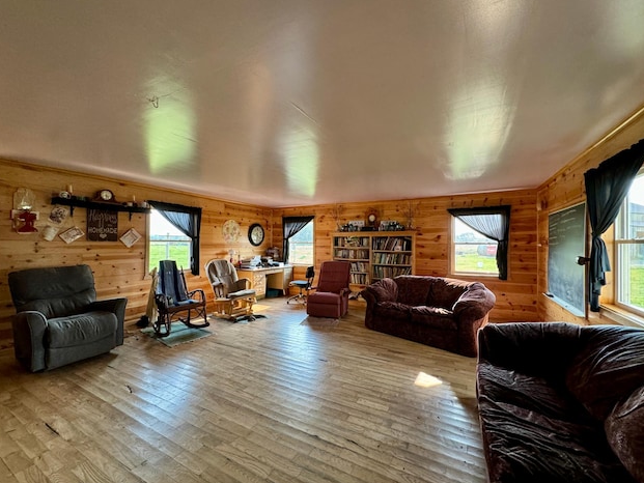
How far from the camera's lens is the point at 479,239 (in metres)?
5.24

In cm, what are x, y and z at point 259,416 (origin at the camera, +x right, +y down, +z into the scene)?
(-50, 141, 220)

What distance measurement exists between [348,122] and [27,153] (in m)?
3.66

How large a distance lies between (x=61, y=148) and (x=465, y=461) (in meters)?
4.54

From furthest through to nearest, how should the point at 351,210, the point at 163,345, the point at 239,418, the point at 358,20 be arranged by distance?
the point at 351,210 > the point at 163,345 > the point at 239,418 > the point at 358,20

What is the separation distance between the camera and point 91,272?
3946 millimetres

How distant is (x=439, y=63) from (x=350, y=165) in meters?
1.94

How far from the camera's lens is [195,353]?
3458 mm

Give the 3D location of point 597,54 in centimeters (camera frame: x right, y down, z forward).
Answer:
(141, -95, 137)

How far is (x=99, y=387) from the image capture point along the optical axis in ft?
8.65

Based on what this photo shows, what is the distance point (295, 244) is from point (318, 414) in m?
5.35

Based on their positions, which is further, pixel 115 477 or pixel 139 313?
pixel 139 313

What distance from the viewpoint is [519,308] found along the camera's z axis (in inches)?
192

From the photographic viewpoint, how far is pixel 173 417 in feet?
7.18

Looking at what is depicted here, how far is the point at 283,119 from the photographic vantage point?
2126 mm

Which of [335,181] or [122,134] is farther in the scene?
[335,181]

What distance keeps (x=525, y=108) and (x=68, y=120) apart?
349cm

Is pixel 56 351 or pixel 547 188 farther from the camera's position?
pixel 547 188

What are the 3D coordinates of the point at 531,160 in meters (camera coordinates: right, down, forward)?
(2.45, -0.95, 3.15)

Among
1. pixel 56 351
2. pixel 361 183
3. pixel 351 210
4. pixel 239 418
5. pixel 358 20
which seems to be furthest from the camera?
pixel 351 210

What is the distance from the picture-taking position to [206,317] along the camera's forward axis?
16.3 ft

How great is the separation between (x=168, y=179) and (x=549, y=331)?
5032 millimetres

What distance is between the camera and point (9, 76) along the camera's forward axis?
160cm
